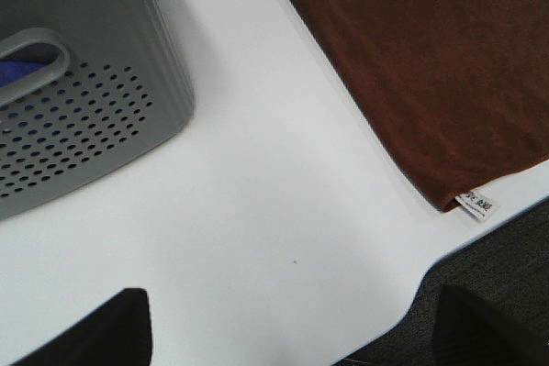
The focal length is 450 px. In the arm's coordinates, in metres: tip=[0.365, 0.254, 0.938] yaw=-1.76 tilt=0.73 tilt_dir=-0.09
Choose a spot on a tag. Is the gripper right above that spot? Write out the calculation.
Tag: pixel (476, 204)
Where the gripper would land: (309, 352)
Error right in the picture ≈ 0.129 m
Error up in the picture ≈ 0.110 m
Picture right, in the arm's axes = (cos(yaw), sin(yaw)) = (cos(-1.76), sin(-1.76)) = (-0.188, -0.982)
Picture up, in the arm's axes = (-sin(yaw), cos(yaw)) = (0.982, -0.188)
Move = error right · picture right + error up · picture up = 0.129 · (-0.188, -0.982) + 0.110 · (0.982, -0.188) = (0.084, -0.147) m
Target = tip + move = (0.365, 0.254) + (0.084, -0.147) = (0.449, 0.107) m
Distance to move = √(0.084² + (-0.147)²) = 0.169 m
Lined up (within 0.02 m)? 0.169 ≥ 0.02, so no
